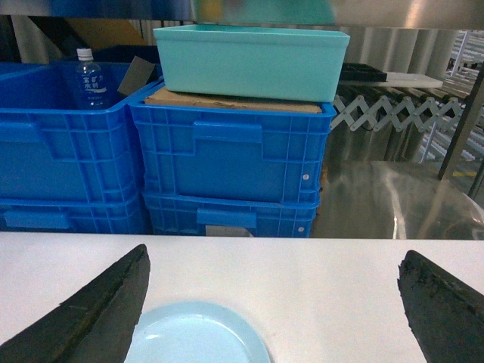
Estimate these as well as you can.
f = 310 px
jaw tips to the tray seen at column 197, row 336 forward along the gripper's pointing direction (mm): 144
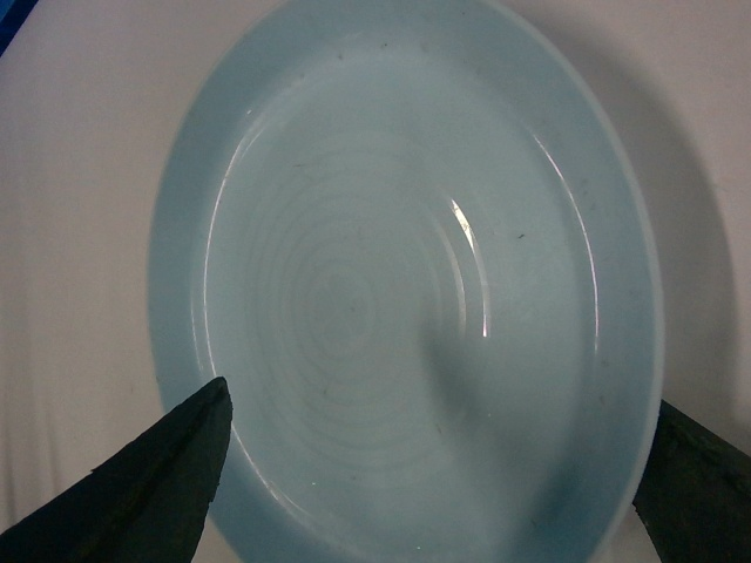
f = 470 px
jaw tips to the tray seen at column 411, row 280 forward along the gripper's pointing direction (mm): 38
